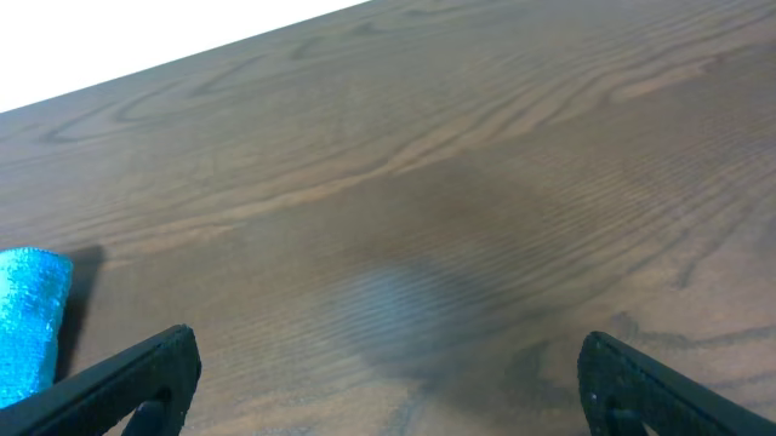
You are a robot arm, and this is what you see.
(1) Which way is the blue cloth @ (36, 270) from the fingertips, left or right, and how far?
Solution: 26.6 centimeters left
(2) If the gripper moves 30 centimeters in the direction it points, is it still short of the blue cloth, or not? (yes/no)
Solution: No
